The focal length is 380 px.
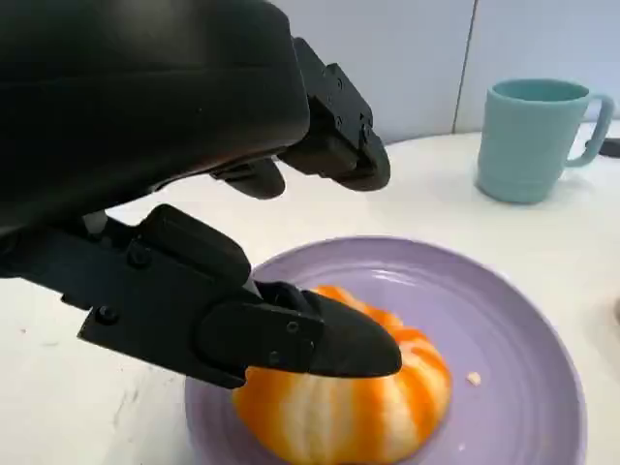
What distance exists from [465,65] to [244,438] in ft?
1.472

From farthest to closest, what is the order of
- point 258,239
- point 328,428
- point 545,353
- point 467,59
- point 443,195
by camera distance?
point 467,59, point 443,195, point 258,239, point 545,353, point 328,428

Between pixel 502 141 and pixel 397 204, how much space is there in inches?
4.24

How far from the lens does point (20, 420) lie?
210 mm

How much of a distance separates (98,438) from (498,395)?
21.4 centimetres

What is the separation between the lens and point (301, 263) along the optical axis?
0.916ft

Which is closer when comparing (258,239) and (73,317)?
(73,317)

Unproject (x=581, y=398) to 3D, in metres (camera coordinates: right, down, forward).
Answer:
(0.125, 0.078, 0.177)

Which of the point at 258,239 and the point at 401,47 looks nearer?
the point at 258,239

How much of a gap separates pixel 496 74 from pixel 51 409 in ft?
1.740

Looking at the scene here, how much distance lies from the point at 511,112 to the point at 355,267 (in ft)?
0.618

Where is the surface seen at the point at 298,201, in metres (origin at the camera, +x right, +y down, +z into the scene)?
(-0.017, -0.033, 0.389)

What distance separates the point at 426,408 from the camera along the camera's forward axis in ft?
0.576

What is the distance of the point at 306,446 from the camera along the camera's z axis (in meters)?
0.168

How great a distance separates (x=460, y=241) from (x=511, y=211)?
2.87 inches

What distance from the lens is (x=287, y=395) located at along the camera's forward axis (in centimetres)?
17.1

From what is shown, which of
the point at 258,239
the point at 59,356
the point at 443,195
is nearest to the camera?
the point at 59,356

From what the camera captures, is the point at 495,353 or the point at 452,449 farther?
the point at 495,353

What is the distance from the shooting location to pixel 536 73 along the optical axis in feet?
1.517

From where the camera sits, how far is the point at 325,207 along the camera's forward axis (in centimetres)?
37.7

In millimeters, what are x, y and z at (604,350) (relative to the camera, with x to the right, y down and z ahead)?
(173, 70, 226)

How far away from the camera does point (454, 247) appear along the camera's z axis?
315 mm

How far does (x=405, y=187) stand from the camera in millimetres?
402
